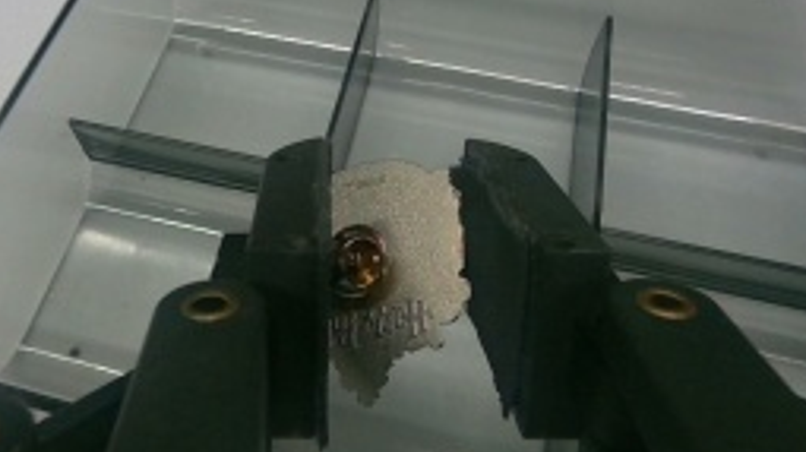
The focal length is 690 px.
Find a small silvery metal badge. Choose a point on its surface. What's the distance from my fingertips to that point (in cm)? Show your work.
Where the fingertips would meet: at (387, 210), depth ≈ 11.2 cm
Small silvery metal badge: at (403, 292), depth ≈ 9.0 cm
Forward = object depth − fingertip depth = 9.0 − 11.2 = -2.2 cm
Right of the fingertips ≈ 0.0 cm
Down from the fingertips ≈ 0.9 cm
Distance = √(forward² + right² + down²) = √((-2.2)² + 0.0² + 0.9²) = 2.4 cm
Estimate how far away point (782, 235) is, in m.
0.164
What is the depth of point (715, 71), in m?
0.181
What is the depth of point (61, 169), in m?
0.158
